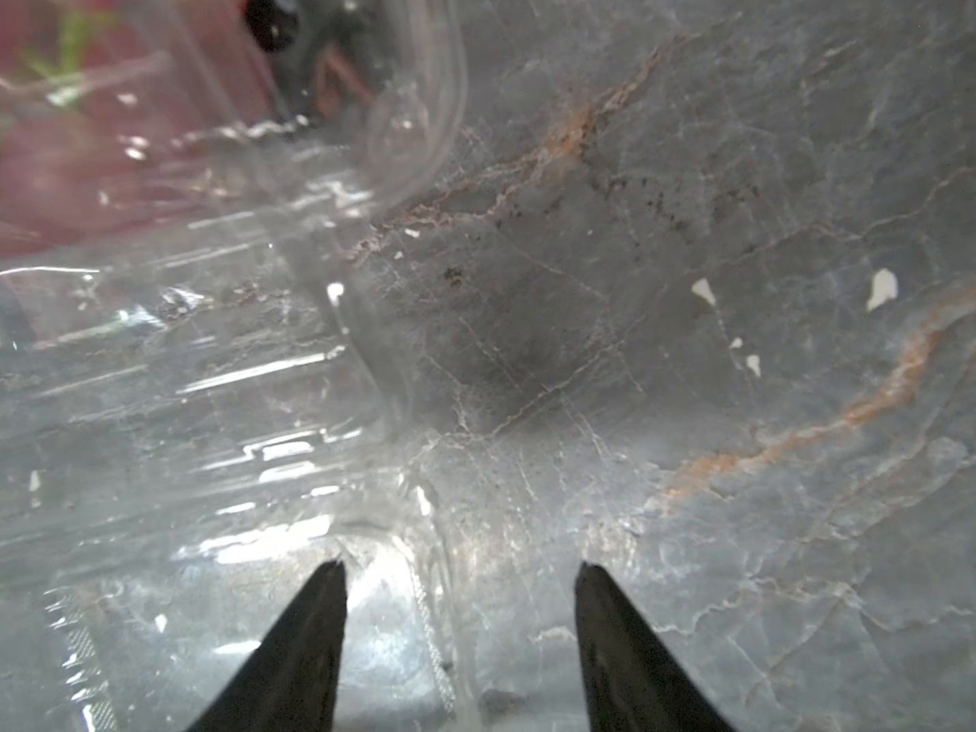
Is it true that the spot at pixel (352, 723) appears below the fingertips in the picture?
Yes.

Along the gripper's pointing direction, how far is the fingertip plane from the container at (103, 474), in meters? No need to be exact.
Along the gripper's pointing direction, the container at (103, 474) lies ahead of the fingertips by 0.05 m.

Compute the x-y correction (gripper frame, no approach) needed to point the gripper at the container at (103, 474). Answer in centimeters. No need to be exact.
Aligning the claw with the container at (103, 474) in the gripper frame takes 12 cm left and 2 cm down.

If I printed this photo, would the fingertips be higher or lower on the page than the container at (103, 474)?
The fingertips are lower in the photo.

